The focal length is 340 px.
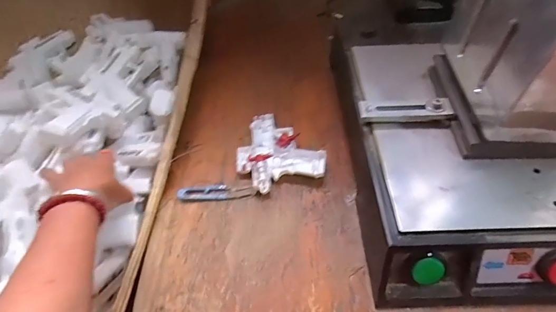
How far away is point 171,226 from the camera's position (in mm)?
456

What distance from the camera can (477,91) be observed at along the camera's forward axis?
39.2 cm

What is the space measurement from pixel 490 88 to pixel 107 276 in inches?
20.67

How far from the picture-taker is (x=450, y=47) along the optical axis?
0.461 meters

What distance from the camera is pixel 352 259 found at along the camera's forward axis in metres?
0.425

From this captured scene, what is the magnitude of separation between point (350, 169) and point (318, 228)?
0.355ft

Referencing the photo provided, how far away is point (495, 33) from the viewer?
1.188 feet

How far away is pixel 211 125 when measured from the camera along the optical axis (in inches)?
22.65

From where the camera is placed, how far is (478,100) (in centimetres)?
39.0

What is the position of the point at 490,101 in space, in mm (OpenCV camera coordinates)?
(235, -60, 371)

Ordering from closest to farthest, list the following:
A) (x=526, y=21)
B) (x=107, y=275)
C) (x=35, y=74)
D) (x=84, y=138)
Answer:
1. (x=526, y=21)
2. (x=107, y=275)
3. (x=84, y=138)
4. (x=35, y=74)

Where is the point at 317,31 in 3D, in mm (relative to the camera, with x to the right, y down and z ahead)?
(79, -252, 678)

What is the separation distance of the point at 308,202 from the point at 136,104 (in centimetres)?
35.9

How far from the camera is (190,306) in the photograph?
392 millimetres

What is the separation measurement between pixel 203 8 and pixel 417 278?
544 mm

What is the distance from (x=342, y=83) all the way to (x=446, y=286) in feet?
1.178

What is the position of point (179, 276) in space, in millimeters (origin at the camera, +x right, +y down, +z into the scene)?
(-122, 149, 413)

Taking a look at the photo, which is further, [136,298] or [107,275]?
[107,275]

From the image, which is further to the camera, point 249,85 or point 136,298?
point 249,85

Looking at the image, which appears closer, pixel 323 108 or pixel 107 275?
pixel 107 275

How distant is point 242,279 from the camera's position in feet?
1.346

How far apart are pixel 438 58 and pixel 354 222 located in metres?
0.259

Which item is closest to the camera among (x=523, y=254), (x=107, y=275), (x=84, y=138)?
(x=523, y=254)
